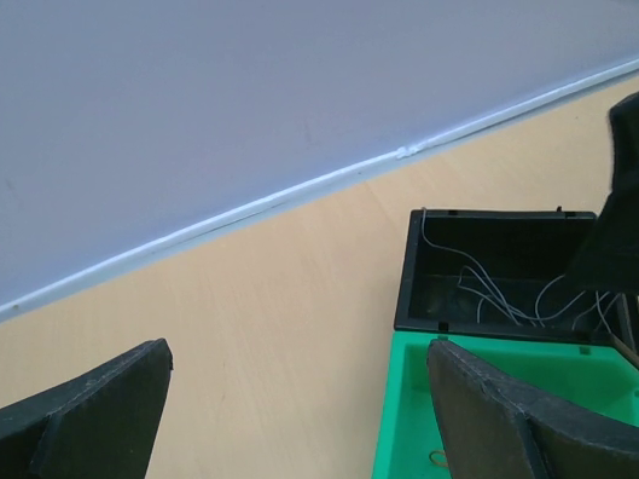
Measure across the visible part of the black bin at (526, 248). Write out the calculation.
Actual span: about 17.4 cm
Edges: (405, 253), (637, 300)
Apparent span = sqrt((637 - 405)^2 + (300 - 253)^2) = 237 px
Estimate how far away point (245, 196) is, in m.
0.55
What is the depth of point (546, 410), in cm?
8.7
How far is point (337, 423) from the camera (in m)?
0.38
